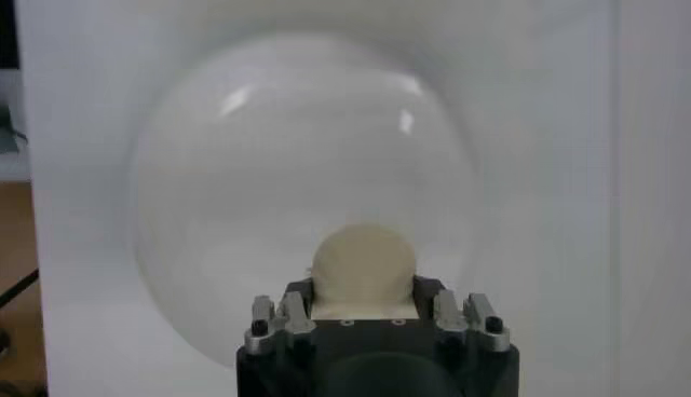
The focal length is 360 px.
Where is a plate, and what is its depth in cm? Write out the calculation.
Pixel: (217, 194)
Edges: (139, 236), (453, 131)
Size in pixels = √((453 - 139)² + (236 - 131)²) = 331 px
Physical size ≈ 30.4 cm
Depth = focal length · physical size / size in pixels = 360 · 30.4 / 331 = 33.1 cm
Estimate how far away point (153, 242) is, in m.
0.308
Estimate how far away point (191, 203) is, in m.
0.315
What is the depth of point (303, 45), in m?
0.317
